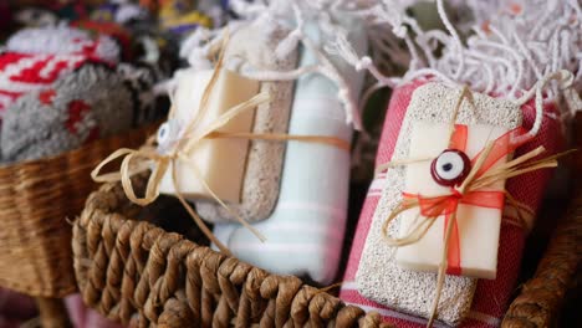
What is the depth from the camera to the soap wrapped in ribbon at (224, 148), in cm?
58.5
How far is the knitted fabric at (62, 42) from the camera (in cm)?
71.5
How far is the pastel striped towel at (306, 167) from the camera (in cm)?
59.4
